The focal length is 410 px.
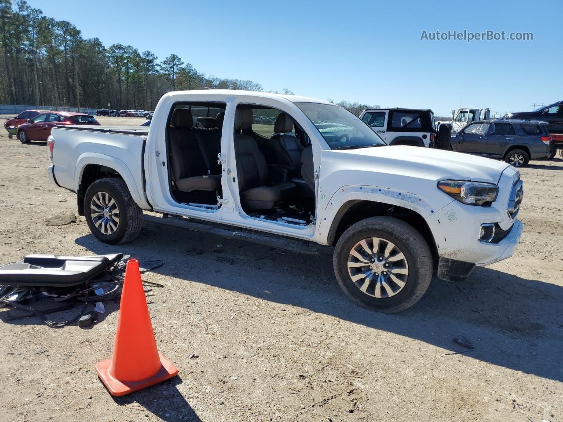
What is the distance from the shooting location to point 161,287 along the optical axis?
4453 mm

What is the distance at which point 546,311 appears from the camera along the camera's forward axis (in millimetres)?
4137

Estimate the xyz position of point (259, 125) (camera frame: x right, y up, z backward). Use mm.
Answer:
(-302, 1165, -5633)

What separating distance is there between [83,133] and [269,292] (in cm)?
354

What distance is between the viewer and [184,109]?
544cm

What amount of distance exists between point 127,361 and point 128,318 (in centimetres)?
28

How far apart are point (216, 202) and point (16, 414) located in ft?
11.4

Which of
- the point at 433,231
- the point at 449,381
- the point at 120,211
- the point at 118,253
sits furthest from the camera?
the point at 120,211

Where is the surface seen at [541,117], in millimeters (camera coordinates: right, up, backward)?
(12515, 4525, -19938)

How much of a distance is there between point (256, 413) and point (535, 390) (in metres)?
1.97

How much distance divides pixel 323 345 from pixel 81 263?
2.58 metres

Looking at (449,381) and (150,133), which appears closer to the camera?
(449,381)

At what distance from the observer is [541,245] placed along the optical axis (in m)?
6.26

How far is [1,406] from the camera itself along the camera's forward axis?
259 centimetres

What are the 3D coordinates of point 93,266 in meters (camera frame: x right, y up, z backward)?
(-1.87, -0.55, -4.10)

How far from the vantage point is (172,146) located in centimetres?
537

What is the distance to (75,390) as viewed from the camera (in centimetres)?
277

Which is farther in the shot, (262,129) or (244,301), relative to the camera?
(262,129)

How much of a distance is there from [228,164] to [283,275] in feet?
4.73

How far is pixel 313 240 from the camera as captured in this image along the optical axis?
4.28 meters

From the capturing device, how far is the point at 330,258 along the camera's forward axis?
558 cm

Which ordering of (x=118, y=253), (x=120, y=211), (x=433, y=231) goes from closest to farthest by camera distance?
(x=433, y=231) → (x=118, y=253) → (x=120, y=211)

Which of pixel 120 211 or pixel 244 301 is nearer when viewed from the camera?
pixel 244 301
